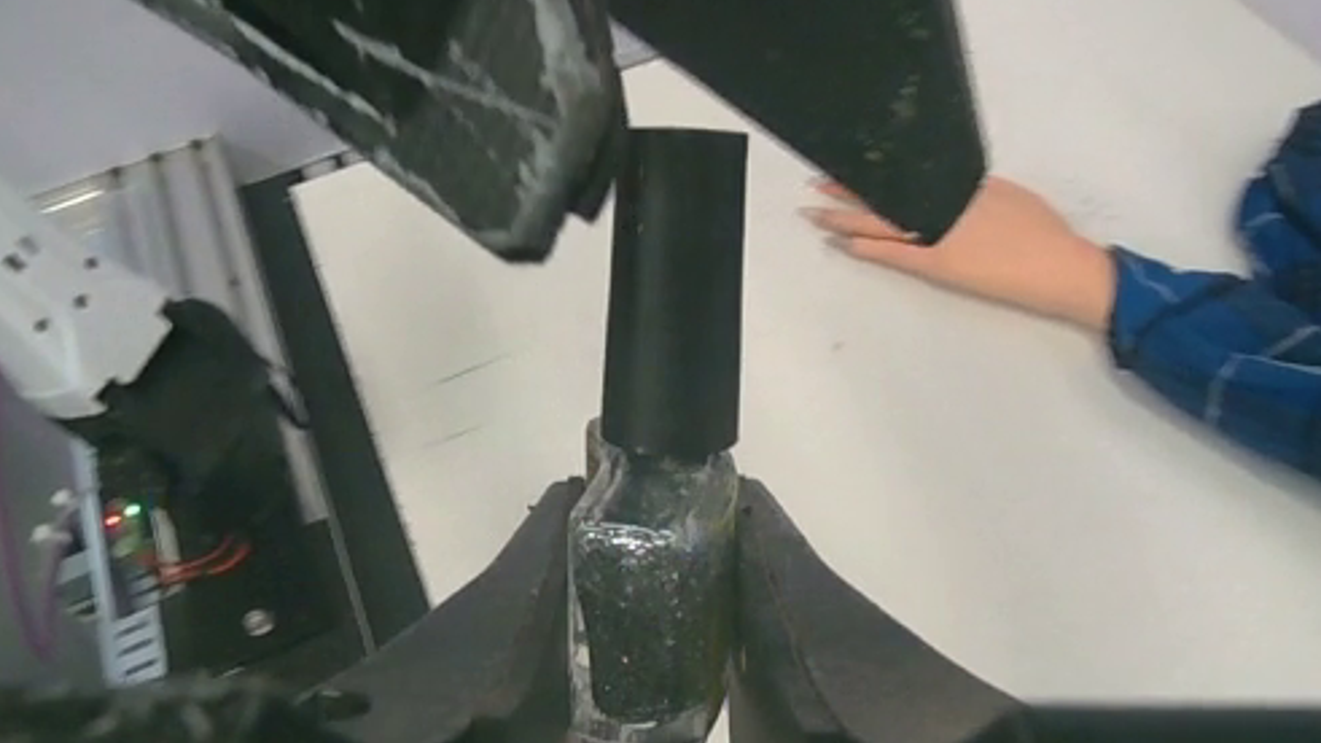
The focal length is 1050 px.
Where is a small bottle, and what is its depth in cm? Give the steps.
Pixel: (655, 515)
Opposite edges: (586, 443), (729, 449)
Apparent size = √((729 − 586)² + (449 − 443)²) = 143 px
True size ≈ 1.6 cm
Depth = focal length × true size ÷ apparent size = 1050 × 1.6 ÷ 143 = 11.7 cm
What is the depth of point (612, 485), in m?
0.111
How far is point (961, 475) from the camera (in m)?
0.576
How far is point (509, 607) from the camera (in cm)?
9.7
